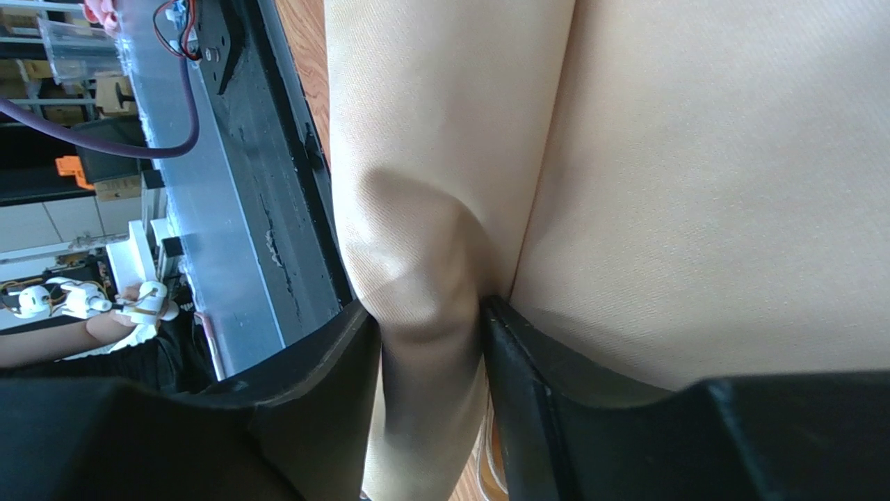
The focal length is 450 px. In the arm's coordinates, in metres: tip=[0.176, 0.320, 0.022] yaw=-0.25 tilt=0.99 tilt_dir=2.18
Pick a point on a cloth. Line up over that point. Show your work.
Cloth: at (610, 161)
Spot straight below the gripper: (471, 288)
Offset right in the picture ≈ 0.049 m
Offset up in the picture ≈ 0.048 m
Picture right, in the arm's axes = (cos(yaw), sin(yaw)) = (cos(-0.25), sin(-0.25)) = (0.969, -0.247)
Picture up, in the arm's axes = (-sin(yaw), cos(yaw)) = (0.247, 0.969)
Move = offset right × picture right + offset up × picture up = 0.049 × (0.969, -0.247) + 0.048 × (0.247, 0.969) = (0.059, 0.034) m
New position = tip + move = (0.176, 0.320) + (0.059, 0.034) = (0.235, 0.354) m
Distance to move = √(0.059² + 0.034²) = 0.068 m
Lined up already (within 0.02 m)? 0.068 ≥ 0.02, so no
